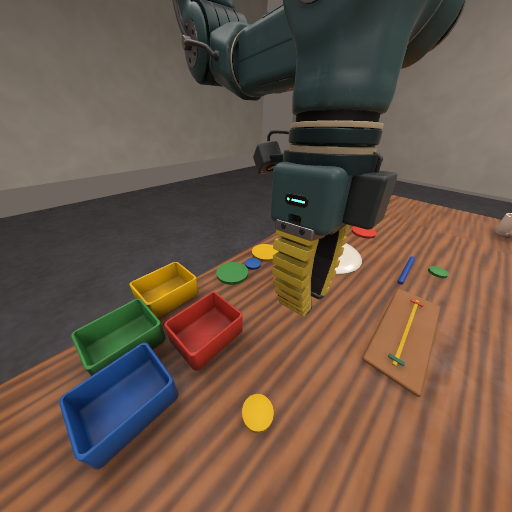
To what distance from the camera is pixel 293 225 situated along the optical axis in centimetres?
15.5

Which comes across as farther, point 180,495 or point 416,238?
point 416,238

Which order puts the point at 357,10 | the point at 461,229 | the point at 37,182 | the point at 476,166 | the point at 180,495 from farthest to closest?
1. the point at 476,166
2. the point at 37,182
3. the point at 461,229
4. the point at 180,495
5. the point at 357,10

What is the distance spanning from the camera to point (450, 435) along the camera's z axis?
0.255 m

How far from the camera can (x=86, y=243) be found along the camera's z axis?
202.7 cm

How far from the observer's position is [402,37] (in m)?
0.111

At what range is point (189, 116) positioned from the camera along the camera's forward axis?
4.704 meters

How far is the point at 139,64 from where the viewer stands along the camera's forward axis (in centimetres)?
371.3

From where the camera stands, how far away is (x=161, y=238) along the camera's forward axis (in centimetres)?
214.8

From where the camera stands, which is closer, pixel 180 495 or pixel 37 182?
pixel 180 495

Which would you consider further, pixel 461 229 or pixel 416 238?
pixel 461 229

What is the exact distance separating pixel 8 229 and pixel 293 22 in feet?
11.030

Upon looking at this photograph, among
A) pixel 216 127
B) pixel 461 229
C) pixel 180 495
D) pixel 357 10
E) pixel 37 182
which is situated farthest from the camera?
pixel 216 127

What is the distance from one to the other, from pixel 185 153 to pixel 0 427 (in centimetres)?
560.4

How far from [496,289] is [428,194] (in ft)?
13.703

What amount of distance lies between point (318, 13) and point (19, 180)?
4959 millimetres

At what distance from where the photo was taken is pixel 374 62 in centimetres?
10.9

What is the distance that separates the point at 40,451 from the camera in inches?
9.13

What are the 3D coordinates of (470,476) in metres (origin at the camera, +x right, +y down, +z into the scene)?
(0.234, 0.240, 0.226)

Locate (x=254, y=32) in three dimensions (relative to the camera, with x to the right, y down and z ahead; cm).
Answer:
(-0.2, -25.3, 23.5)

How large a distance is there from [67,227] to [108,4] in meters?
3.640

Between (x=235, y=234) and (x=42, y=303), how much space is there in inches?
62.74

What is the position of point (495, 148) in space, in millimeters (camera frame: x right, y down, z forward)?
(3994, -1793, 3466)
